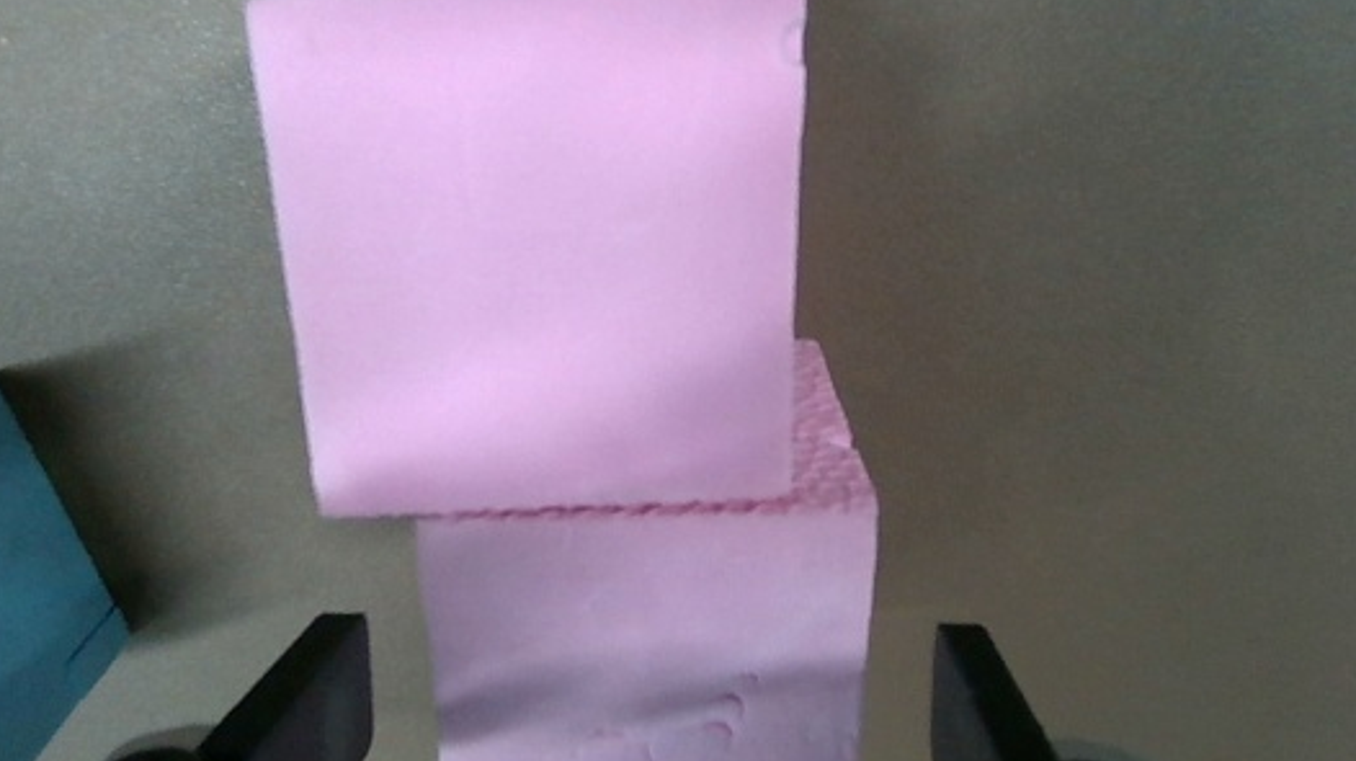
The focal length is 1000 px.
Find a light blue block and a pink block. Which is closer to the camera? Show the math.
Light blue block: at (3, 625), depth ~ 16.7 cm
Pink block: at (537, 161), depth ~ 11.2 cm
Comparison: 11.2 < 16.7
Answer: pink block
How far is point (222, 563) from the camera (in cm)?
19.4
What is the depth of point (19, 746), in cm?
16.3
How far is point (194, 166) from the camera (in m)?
0.169
